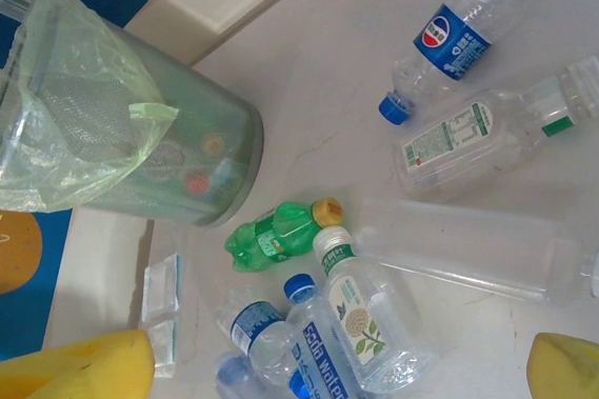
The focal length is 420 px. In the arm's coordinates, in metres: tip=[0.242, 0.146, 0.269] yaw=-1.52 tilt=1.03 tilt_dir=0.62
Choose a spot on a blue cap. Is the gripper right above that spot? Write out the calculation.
Blue cap: at (296, 383)
Going straight down, the gripper lands at: (594, 351)
Gap right in the picture ≈ -0.249 m
Gap up in the picture ≈ -0.031 m
Picture right, in the arm's axes = (cos(yaw), sin(yaw)) = (cos(-1.52), sin(-1.52)) = (0.051, -0.999)
Picture up, in the arm's axes = (-sin(yaw), cos(yaw)) = (0.999, 0.051)
Move = gap right × picture right + gap up × picture up = -0.249 × (0.051, -0.999) + (-0.031) × (0.999, 0.051) = (-0.044, 0.247) m
Goal = tip + move = (0.242, 0.146) + (-0.044, 0.247) = (0.198, 0.393) m
Length of the move = √((-0.044)² + 0.247²) = 0.251 m
Lined up (within 0.02 m)? 0.251 ≥ 0.02, so no
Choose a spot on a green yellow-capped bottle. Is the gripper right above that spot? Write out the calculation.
Green yellow-capped bottle: at (281, 235)
Going straight down, the gripper lands at: (594, 351)
Gap right in the picture ≈ -0.261 m
Gap up in the picture ≈ 0.114 m
Picture right, in the arm's axes = (cos(yaw), sin(yaw)) = (cos(-1.52), sin(-1.52)) = (0.051, -0.999)
Picture up, in the arm's axes = (-sin(yaw), cos(yaw)) = (0.999, 0.051)
Move = gap right × picture right + gap up × picture up = -0.261 × (0.051, -0.999) + 0.114 × (0.999, 0.051) = (0.101, 0.267) m
Goal = tip + move = (0.242, 0.146) + (0.101, 0.267) = (0.343, 0.413) m
Length of the move = √(0.101² + 0.267²) = 0.285 m
Lined up (within 0.02 m)? 0.285 ≥ 0.02, so no
